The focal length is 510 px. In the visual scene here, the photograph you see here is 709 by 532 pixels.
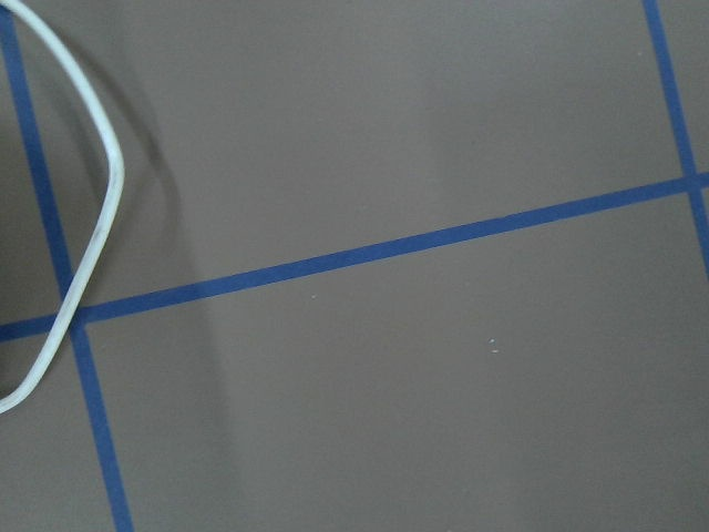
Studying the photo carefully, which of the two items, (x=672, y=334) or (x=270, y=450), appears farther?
(x=672, y=334)

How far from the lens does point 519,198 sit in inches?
12.89

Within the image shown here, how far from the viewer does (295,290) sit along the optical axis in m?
0.32

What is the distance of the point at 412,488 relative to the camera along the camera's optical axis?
12.63 inches

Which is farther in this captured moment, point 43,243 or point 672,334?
point 672,334

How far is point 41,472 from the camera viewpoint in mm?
301

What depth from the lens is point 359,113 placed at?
319 millimetres

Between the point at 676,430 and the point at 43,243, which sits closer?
the point at 43,243

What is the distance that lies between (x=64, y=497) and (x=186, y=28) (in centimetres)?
28.8

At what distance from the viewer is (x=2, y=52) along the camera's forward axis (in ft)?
0.98

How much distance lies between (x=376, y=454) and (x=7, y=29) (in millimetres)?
336

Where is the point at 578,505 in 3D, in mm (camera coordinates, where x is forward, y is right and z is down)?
(330, 144, 153)

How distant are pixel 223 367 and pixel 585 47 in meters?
0.31

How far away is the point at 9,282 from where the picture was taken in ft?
0.98

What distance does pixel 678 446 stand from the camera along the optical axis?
1.102 ft

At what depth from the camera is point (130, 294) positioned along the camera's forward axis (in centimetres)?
30.6

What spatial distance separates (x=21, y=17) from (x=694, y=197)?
1.402 ft

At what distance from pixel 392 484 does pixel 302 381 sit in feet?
0.28

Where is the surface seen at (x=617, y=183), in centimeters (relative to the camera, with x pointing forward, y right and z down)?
(33.3, 17.1, -5.5)

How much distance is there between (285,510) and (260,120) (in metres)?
0.24

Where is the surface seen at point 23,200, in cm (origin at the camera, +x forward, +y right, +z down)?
(30.0, -19.4, -4.0)
